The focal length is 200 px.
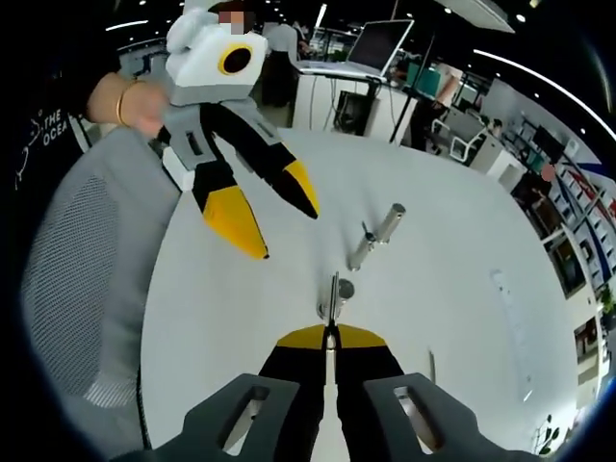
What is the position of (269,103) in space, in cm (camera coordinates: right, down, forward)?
(-77.1, -197.2, 252.7)

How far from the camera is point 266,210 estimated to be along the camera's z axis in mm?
294

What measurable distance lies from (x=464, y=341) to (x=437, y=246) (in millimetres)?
170

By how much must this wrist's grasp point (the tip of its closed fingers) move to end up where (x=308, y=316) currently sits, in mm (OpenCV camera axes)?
(-17, 28, 86)

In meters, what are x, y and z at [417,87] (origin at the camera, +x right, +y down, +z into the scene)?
(0.820, -1.254, 1.243)

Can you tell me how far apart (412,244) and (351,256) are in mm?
113

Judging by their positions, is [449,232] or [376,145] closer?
[449,232]

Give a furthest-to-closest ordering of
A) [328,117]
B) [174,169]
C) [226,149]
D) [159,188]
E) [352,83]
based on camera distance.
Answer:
[328,117] → [352,83] → [226,149] → [159,188] → [174,169]

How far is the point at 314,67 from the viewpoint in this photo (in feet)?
1.393

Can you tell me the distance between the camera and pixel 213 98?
0.379 feet

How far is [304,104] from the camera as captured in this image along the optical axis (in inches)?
66.94

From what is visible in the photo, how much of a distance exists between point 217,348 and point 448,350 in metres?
0.284

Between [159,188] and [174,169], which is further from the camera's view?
[159,188]

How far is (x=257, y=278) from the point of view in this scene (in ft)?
0.746

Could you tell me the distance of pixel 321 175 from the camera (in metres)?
0.371

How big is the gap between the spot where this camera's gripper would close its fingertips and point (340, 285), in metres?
0.050

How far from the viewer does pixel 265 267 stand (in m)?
0.238

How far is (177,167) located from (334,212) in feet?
0.811

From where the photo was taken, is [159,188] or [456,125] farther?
[456,125]

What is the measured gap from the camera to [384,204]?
0.353m

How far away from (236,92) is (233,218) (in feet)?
0.372

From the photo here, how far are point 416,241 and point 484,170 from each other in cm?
333.3

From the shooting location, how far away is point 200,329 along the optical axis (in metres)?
0.174

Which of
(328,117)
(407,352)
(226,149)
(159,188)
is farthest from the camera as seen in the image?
(328,117)

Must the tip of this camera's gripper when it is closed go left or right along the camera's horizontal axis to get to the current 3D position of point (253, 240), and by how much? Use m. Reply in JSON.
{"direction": "left", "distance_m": 0.041}

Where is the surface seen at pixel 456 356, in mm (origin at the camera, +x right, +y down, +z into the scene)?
(188, 168, 197)

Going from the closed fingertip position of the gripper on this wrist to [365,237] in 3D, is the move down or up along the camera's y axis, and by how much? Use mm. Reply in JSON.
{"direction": "up", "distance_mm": 59}
